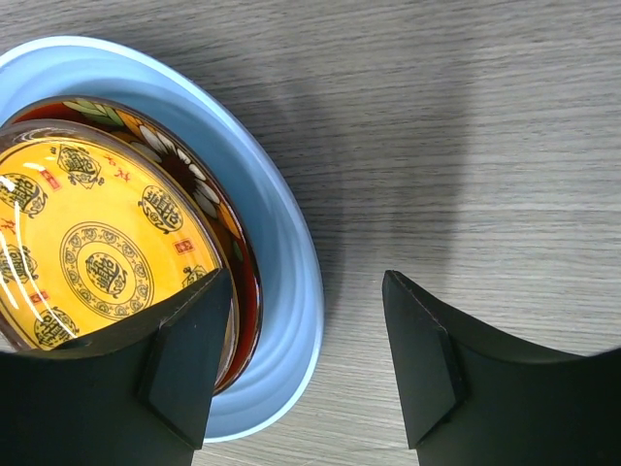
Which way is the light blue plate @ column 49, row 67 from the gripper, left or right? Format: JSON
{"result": "left"}
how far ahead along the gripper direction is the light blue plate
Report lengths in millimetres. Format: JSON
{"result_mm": 65}
